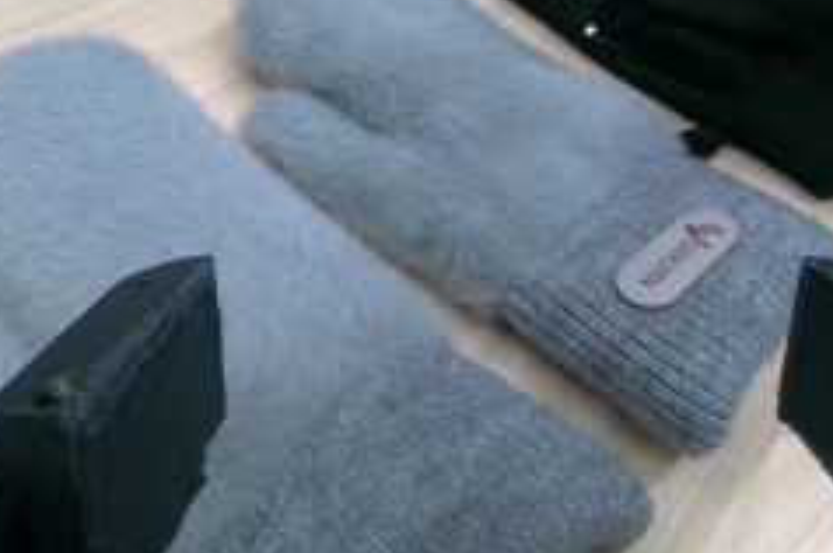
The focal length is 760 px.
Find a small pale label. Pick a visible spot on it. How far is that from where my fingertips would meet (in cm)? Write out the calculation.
Where the fingertips would meet: at (502, 302), depth ≈ 11.4 cm
Small pale label: at (663, 271), depth ≈ 18.7 cm
Ahead = object depth - fingertip depth = 18.7 - 11.4 = 7.3 cm
Right of the fingertips ≈ 4.6 cm
Down from the fingertips ≈ -0.3 cm
Total distance = sqrt(ahead^2 + right^2 + down^2) = sqrt(7.3^2 + 4.6^2 + (-0.3)^2) = 8.6 cm
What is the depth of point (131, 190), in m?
0.20
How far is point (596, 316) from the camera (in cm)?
18.4
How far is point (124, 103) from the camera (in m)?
0.21
